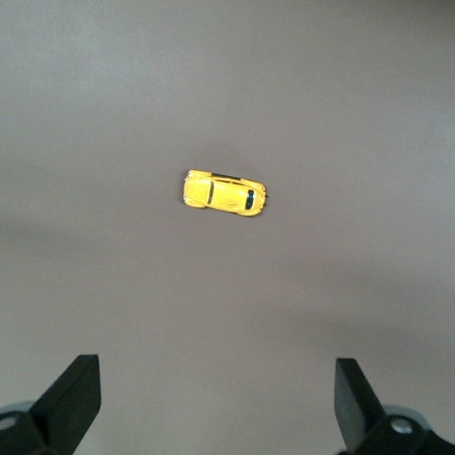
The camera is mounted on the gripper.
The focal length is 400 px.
Question: What's the real length of the yellow beetle car at [218, 192], longest dimension, in mm?
Answer: The longest side of the yellow beetle car at [218, 192] is approximately 105 mm.

